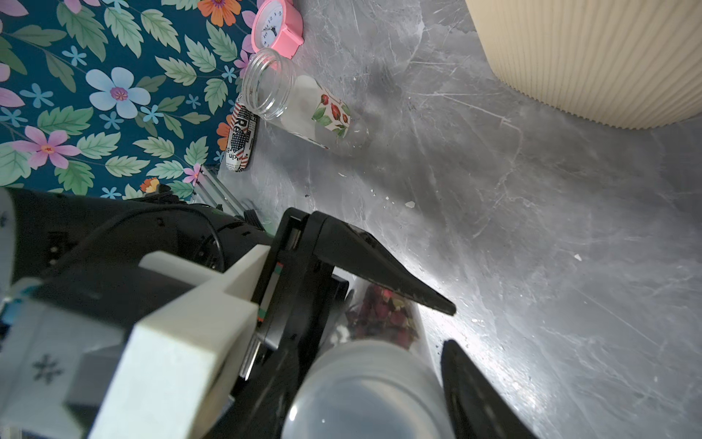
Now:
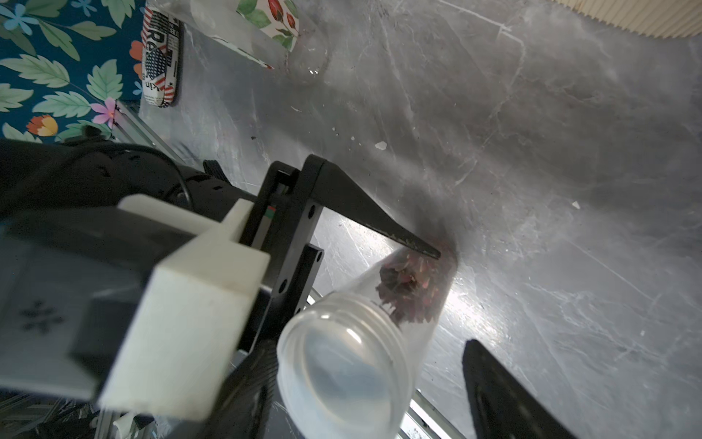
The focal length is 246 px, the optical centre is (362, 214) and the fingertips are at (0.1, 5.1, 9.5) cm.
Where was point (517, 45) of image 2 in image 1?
[516, 132]
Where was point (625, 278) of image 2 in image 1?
[631, 325]
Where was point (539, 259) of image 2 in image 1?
[550, 304]
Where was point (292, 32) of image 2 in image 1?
[345, 125]
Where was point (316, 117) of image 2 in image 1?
[358, 181]
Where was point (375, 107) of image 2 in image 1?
[405, 174]
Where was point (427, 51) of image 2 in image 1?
[446, 134]
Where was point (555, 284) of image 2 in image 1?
[568, 328]
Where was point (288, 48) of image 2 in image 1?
[342, 135]
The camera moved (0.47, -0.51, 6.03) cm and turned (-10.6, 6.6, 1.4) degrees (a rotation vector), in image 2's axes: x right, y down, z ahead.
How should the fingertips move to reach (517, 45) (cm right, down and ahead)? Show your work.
Same point in image 1: (516, 132)
Lens distortion: small, but non-square pixels can throw off triangulation
Depth: about 20.5 cm
Right of the camera: about 12.9 cm
Down from the camera: about -13.1 cm
Offset = (right, down, depth) - fingertips = (12.9, -13.1, 20.5) - (0.1, 5.1, 9.5) = (12.8, -18.2, 11.0) cm
Would the fingertips close on that exact spot? no
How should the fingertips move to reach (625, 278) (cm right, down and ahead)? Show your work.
Same point in image 1: (631, 325)
Lens distortion: small
Without the rotation = (631, 325) rotated by (10.6, -6.6, -1.4) degrees = (565, 260)
Disparity in x = 565 - 625 = -60 px
Pixels from centre = 565 - 362 = 203 px
Depth = (focal length * move right - pixels from centre * move ahead) / disparity = (246 * 0.47 - 203 * 6.03) / (-60) = (115.62 - 1224.09) / (-60) = -1108.47 / (-60) = 18.5 cm
Right of the camera: about 19.8 cm
Down from the camera: about 4.7 cm
Offset = (right, down, depth) - fingertips = (19.8, 4.7, 18.5) - (0.1, 5.1, 9.5) = (19.7, -0.4, 9.0) cm
Would the fingertips close on that exact spot? no
